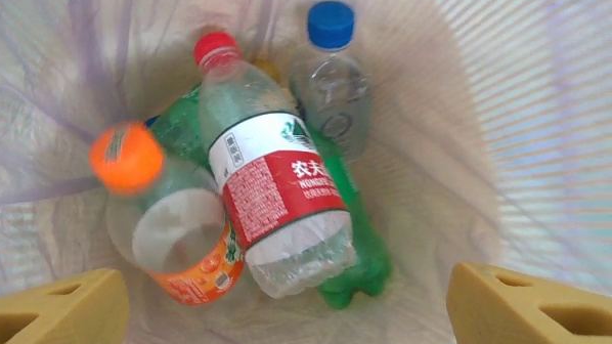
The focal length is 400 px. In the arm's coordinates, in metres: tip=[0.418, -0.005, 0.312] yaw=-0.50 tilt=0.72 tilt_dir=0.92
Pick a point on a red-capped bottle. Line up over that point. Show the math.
Red-capped bottle: at (274, 190)
Spot straight below the gripper: (255, 260)
Gap right in the picture: about 0.009 m
Gap up in the picture: about 0.034 m
Picture right, in the arm's axes = (cos(yaw), sin(yaw)) = (cos(-0.50), sin(-0.50)) = (0.878, -0.479)
Picture up, in the arm's axes = (-sin(yaw), cos(yaw)) = (0.479, 0.878)
Move = gap right * picture right + gap up * picture up = 0.009 * (0.878, -0.479) + 0.034 * (0.479, 0.878) = (0.024, 0.026) m
Target = tip + move = (0.418, -0.005) + (0.024, 0.026) = (0.442, 0.021) m
Length of the move = sqrt(0.024^2 + 0.026^2) = 0.035 m
Lined up before the move (within 0.02 m)? 0.035 >= 0.02, so no
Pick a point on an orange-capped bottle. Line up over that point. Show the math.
Orange-capped bottle: at (172, 237)
Spot straight below the gripper: (255, 260)
Gap right in the picture: about -0.042 m
Gap up in the picture: about 0.011 m
Picture right, in the arm's axes = (cos(yaw), sin(yaw)) = (cos(-0.50), sin(-0.50)) = (0.878, -0.479)
Picture up, in the arm's axes = (-sin(yaw), cos(yaw)) = (0.479, 0.878)
Move = gap right * picture right + gap up * picture up = -0.042 * (0.878, -0.479) + 0.011 * (0.479, 0.878) = (-0.032, 0.030) m
Target = tip + move = (0.418, -0.005) + (-0.032, 0.030) = (0.386, 0.025) m
Length of the move = sqrt((-0.032)^2 + 0.030^2) = 0.044 m
Lined up before the move (within 0.02 m)? 0.044 >= 0.02, so no
